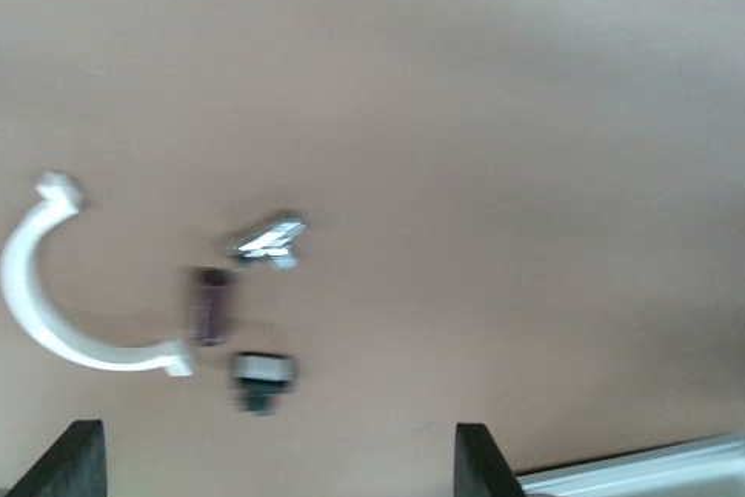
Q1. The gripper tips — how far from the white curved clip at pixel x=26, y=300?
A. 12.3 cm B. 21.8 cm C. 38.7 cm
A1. C. 38.7 cm

